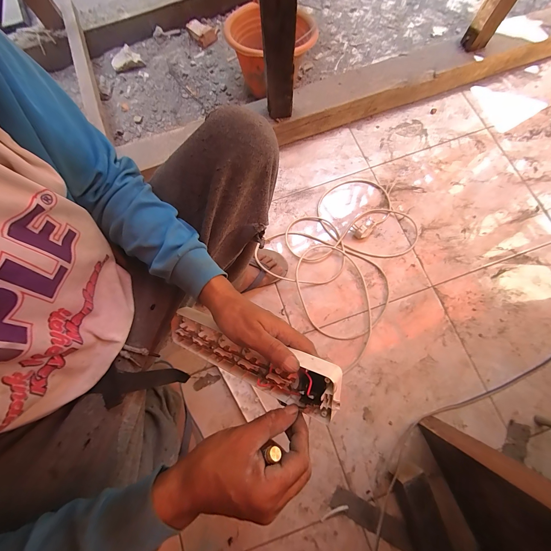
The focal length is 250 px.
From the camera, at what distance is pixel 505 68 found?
0.84m

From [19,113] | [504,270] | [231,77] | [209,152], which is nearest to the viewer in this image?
[19,113]

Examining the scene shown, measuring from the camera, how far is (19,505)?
289 millimetres

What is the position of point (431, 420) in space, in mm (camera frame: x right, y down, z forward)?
(362, 338, 587)

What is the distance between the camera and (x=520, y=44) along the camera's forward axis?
2.702 feet

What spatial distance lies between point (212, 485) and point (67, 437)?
0.23m

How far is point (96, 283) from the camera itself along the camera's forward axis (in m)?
0.33

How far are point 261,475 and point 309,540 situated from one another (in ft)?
1.86

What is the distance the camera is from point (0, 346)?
22.0 cm

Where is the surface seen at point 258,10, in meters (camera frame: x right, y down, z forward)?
(-0.050, -0.771, 0.736)

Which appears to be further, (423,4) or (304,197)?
(423,4)

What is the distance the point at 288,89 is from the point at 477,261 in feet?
2.28

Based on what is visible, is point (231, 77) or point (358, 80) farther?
point (231, 77)

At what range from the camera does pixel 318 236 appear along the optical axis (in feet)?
2.43

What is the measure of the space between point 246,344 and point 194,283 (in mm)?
99

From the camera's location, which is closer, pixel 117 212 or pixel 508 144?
pixel 117 212

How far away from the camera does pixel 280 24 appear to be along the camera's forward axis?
1.723 feet

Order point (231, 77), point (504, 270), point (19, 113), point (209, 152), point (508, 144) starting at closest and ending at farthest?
point (19, 113), point (209, 152), point (504, 270), point (508, 144), point (231, 77)

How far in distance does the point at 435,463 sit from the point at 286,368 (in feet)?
1.96

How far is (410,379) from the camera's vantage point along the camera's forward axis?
642 millimetres

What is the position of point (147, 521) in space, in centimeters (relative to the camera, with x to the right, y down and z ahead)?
(-10.9, 20.8, 21.4)

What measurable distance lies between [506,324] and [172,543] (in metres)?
0.97

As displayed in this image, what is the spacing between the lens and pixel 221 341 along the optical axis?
1.116 ft
